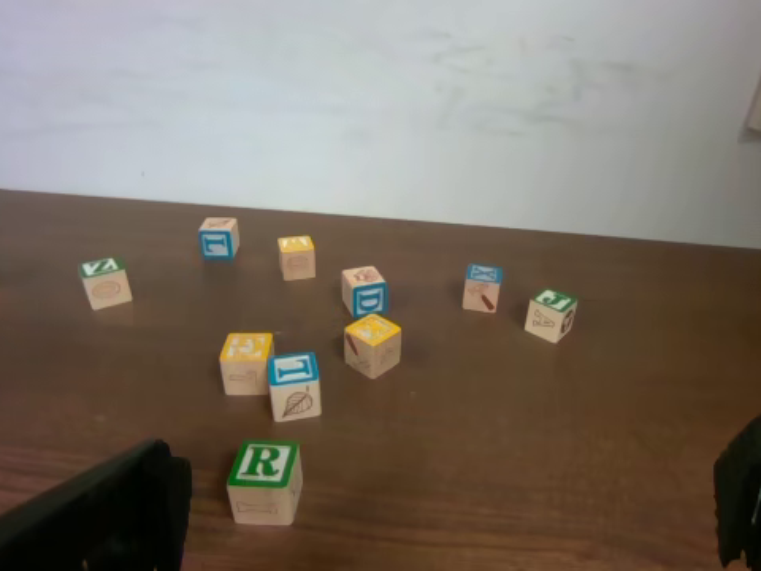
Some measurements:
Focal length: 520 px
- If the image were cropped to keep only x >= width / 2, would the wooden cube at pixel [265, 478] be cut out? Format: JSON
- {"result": "yes"}
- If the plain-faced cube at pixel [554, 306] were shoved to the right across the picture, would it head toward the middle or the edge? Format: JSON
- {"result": "the edge"}
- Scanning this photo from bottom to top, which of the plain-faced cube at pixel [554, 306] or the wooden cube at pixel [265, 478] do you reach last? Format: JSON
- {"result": "the plain-faced cube"}
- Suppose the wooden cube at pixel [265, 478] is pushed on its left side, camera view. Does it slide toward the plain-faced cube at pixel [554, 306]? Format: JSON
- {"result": "yes"}
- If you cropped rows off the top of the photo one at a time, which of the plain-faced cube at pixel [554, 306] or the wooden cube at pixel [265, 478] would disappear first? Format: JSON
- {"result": "the plain-faced cube"}
